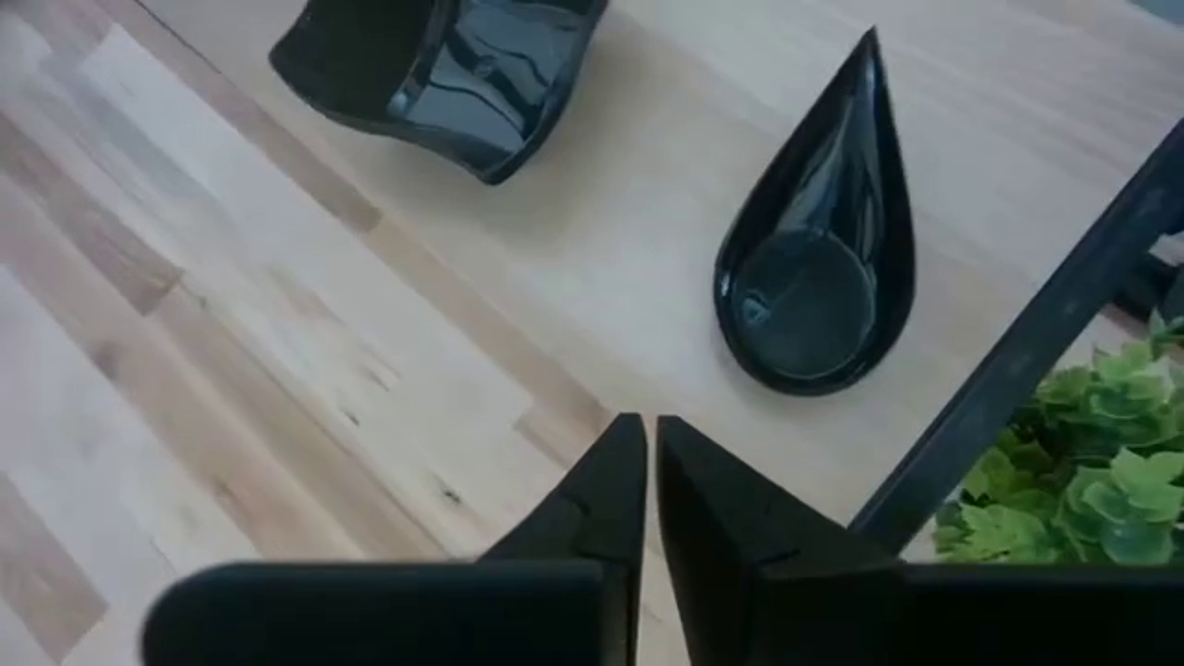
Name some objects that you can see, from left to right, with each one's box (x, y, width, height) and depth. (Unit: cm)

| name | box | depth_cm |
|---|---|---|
| black teardrop-shaped dish | [270, 0, 337, 185] | 19.2 |
| black teardrop-shaped dish | [714, 30, 202, 366] | 16.1 |

